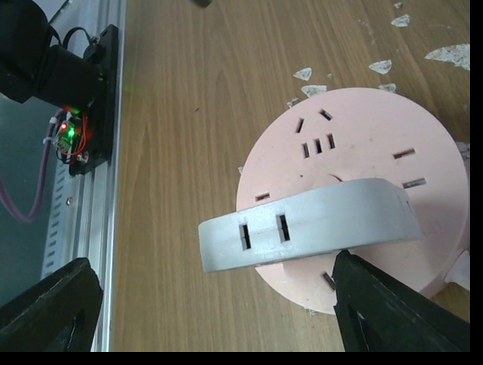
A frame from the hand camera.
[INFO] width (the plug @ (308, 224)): 16 millimetres
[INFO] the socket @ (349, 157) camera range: 142 millimetres
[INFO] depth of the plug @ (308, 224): 86 millimetres
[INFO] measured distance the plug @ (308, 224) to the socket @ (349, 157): 68 millimetres
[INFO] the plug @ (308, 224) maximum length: 63 millimetres
